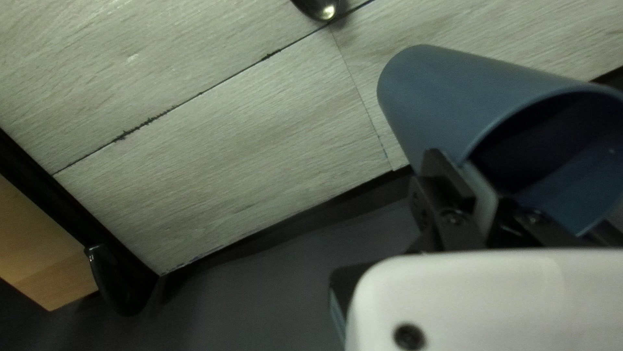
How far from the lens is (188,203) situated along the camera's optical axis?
374 mm

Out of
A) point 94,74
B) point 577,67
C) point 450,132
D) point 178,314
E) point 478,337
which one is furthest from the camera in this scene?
point 178,314

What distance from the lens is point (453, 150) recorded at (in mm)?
145

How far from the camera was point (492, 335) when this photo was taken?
0.067 metres

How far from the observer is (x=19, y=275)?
0.413 metres

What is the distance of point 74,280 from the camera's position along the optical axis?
422 mm

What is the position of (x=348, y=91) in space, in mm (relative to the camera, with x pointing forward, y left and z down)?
(321, -37, -75)

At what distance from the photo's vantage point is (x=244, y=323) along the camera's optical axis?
0.381m

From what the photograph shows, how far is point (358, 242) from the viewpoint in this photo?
0.398 m

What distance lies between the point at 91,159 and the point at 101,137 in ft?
0.095

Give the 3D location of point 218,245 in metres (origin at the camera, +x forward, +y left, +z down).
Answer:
(0.408, 0.102, 0.083)

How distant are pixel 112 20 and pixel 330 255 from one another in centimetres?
30.6

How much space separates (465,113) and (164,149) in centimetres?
28.1

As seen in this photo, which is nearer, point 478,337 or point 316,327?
point 478,337

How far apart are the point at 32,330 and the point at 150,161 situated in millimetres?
327

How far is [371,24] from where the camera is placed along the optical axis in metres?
0.292

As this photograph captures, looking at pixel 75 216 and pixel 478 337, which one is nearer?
pixel 478 337
